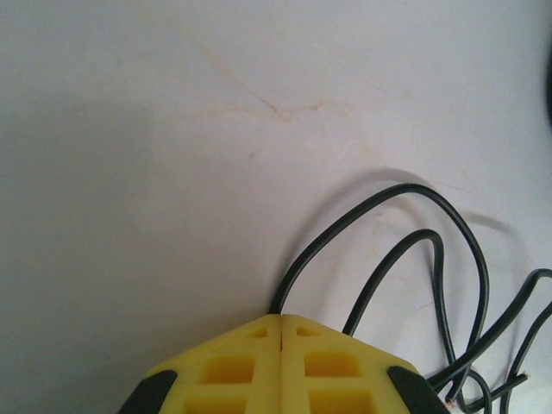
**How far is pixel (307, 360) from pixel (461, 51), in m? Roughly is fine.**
0.12 meters

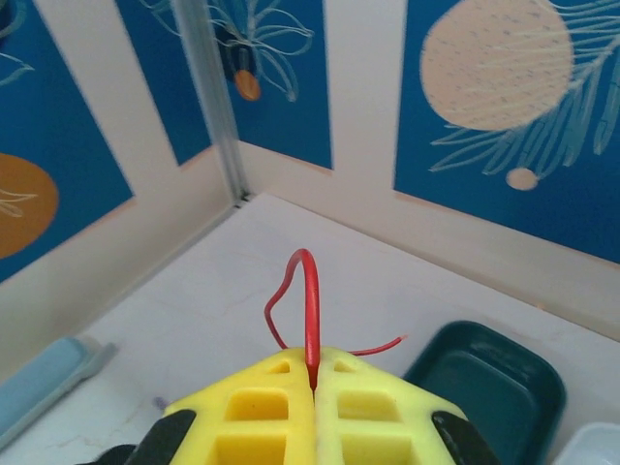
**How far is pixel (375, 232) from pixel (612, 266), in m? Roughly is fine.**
0.38 meters

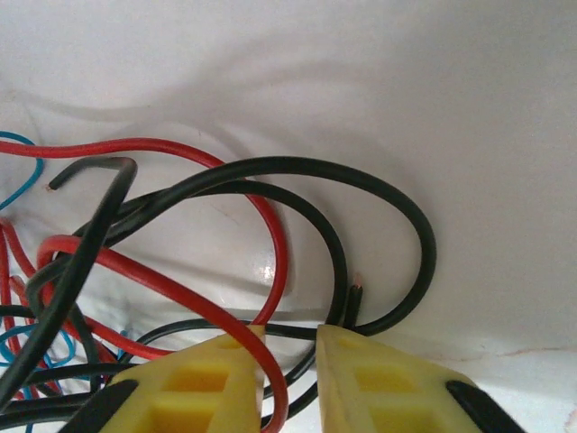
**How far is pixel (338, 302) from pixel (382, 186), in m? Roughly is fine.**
0.03 meters

